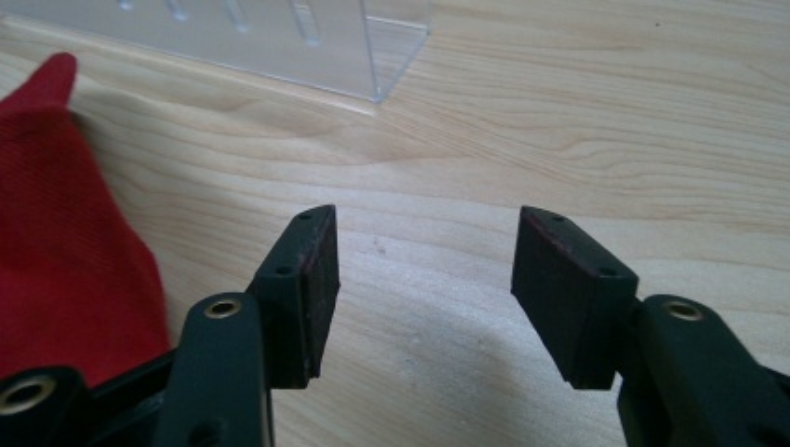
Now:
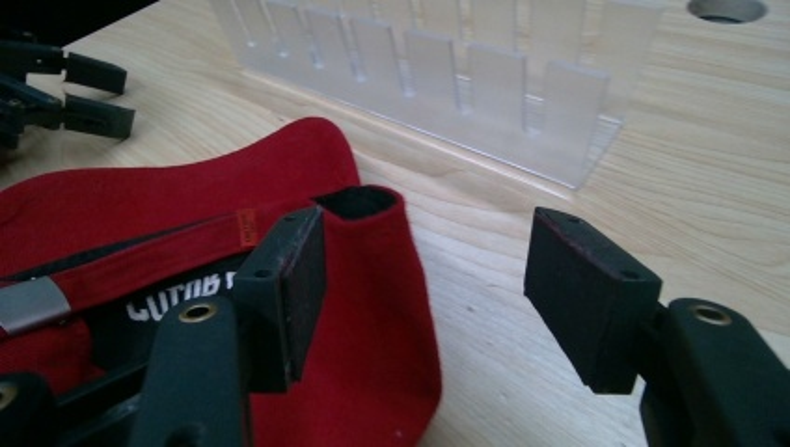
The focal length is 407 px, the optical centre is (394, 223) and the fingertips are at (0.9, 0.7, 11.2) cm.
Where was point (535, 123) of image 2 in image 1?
[313, 34]
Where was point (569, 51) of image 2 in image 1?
out of view
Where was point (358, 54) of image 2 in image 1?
out of view
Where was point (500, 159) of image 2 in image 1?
[295, 80]
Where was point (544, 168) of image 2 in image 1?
[339, 82]
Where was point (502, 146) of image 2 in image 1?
[291, 64]
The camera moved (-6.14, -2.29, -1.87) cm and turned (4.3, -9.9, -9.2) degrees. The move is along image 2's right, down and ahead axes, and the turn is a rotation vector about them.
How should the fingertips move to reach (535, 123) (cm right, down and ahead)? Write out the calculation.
In image 1: (313, 34)
Lens distortion: small
With the camera's turn undone = (313, 34) rotated by (-4.3, 9.9, 9.2) degrees = (413, 68)
Shift in x = 413 - 535 = -122 px
Pixels from centre = 413 - 394 = 19 px
Depth = (focal length * move right - pixels from centre * move ahead) / shift = (407 * (-6.14) - 19 * (-1.87)) / (-122) = (-2498.98 - (-35.53)) / (-122) = -2463.45 / (-122) = 20.2 cm
Right of the camera = (x - centre x) * depth / focal length = (535 - 394) * 20.2 / 407 = 7.0 cm
Down from the camera = (y - centre y) * depth / focal length = (123 - 223) * 20.2 / 407 = -5.0 cm
Offset = (right, down, depth) - fingertips = (7.0, -5.0, 20.2) - (0.9, 0.7, 11.2) = (6.1, -5.7, 9.0) cm
Between the fingers? no
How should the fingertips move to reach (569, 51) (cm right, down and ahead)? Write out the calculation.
In image 1: out of view, so can't triangulate
Depth: about 23.0 cm
Right of the camera = (x - centre x) * depth / focal length = (569 - 394) * 23.0 / 407 = 9.9 cm
Down from the camera = (y - centre y) * depth / focal length = (51 - 223) * 23.0 / 407 = -9.7 cm
Offset = (right, down, depth) - fingertips = (9.9, -9.7, 23.0) - (0.9, 0.7, 11.2) = (9.0, -10.4, 11.8) cm
Between the fingers? no
